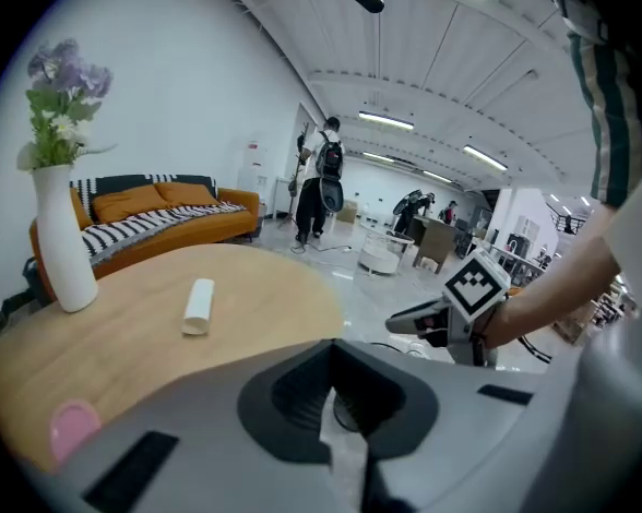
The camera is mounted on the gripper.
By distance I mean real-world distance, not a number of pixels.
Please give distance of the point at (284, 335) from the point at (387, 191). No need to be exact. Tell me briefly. I'd say 5.5 m.
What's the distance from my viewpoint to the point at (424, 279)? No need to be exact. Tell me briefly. The camera is 1.8 m from the point at (424, 279).
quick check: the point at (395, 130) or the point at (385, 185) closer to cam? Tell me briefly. The point at (395, 130) is nearer.
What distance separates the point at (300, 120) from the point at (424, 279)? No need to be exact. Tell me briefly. It comes to 3.5 m.
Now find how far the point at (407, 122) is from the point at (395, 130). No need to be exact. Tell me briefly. I get 1.0 m.
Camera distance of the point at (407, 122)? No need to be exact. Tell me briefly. Close to 2.5 m.
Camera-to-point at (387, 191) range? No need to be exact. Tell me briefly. Somewhere near 4.8 m.
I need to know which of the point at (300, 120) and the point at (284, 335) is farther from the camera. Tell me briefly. I think the point at (300, 120).
